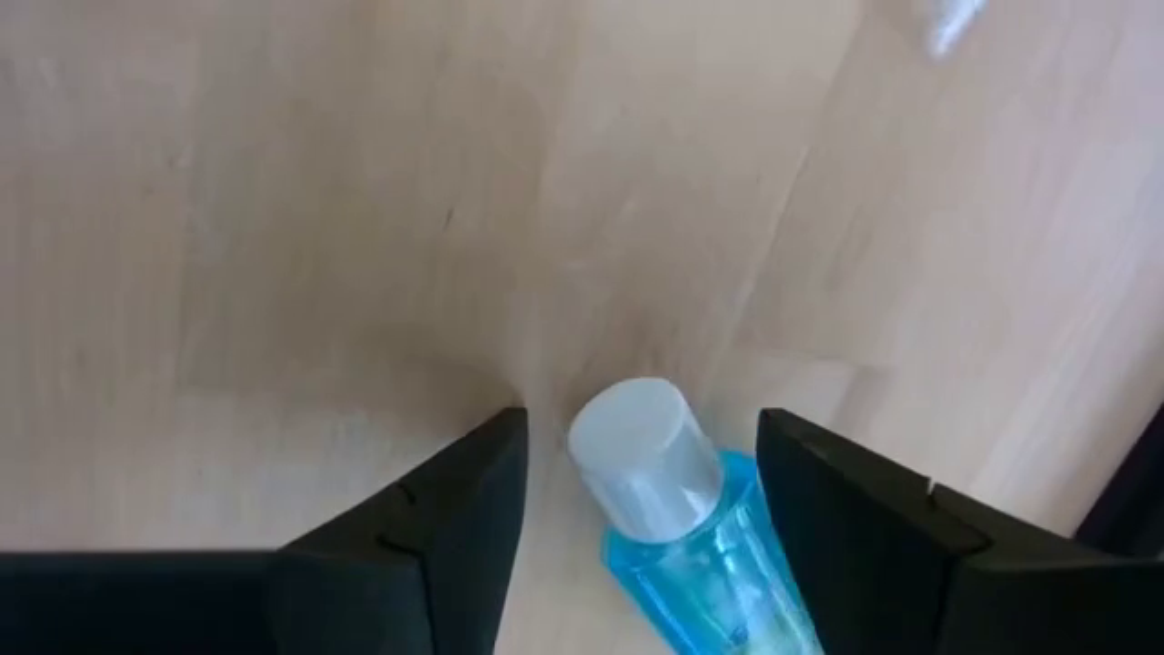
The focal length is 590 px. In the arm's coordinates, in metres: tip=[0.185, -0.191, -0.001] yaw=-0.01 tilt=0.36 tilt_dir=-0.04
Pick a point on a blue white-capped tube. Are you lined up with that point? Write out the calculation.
Blue white-capped tube: pixel (672, 501)
Going straight down, the gripper lands at: (641, 429)
Error right in the image: about 0.000 m
Error up in the image: about -0.008 m
Image right, in the arm's axes = (cos(yaw), sin(yaw)) = (cos(-0.01), sin(-0.01)) = (1.000, -0.010)
Image up, in the arm's axes = (-sin(yaw), cos(yaw)) = (0.010, 1.000)
Move = error right * image right + error up * image up = 0.000 * (1.000, -0.010) + (-0.008) * (0.010, 1.000) = (0.000, -0.008) m
Goal = tip + move = (0.185, -0.191) + (0.000, -0.008) = (0.185, -0.199) m
Distance to move = sqrt(0.000^2 + (-0.008)^2) = 0.008 m
Lined up (within 0.02 m)? 0.008 < 0.02, so yes
